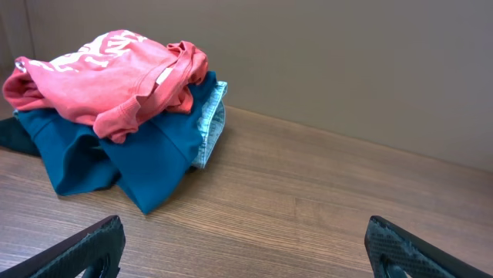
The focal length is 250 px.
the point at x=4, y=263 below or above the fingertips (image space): below
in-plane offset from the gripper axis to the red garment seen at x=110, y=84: left: 15.4 cm, up: 0.4 cm
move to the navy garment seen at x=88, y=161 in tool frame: left: 18.7 cm, down: 8.0 cm, forward: 18.0 cm
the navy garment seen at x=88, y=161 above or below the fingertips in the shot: above
